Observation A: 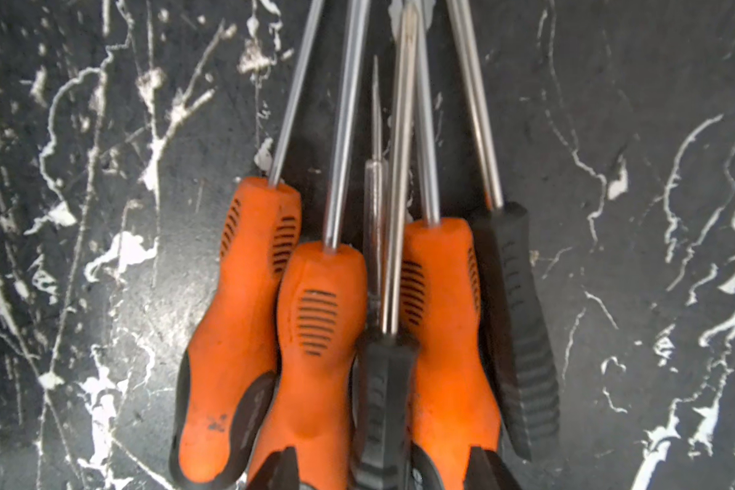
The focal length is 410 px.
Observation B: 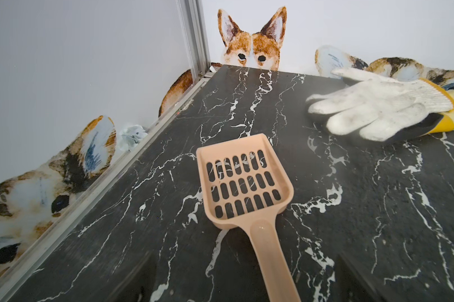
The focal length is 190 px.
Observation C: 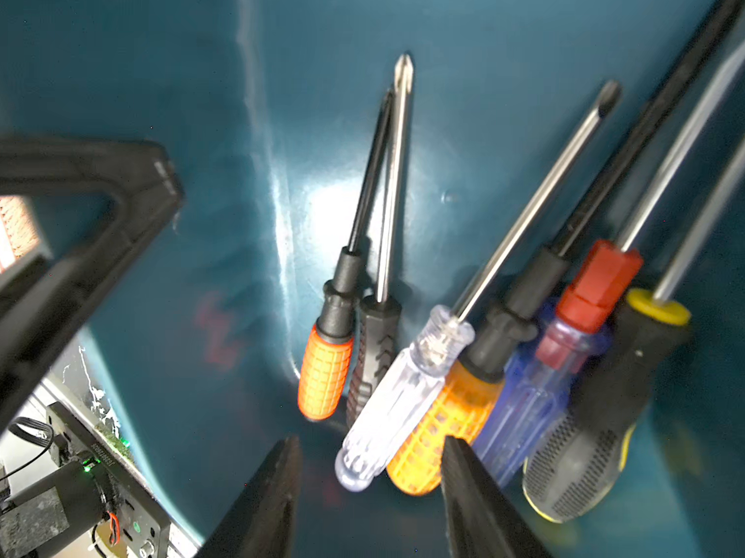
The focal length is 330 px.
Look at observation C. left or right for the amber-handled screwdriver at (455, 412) right
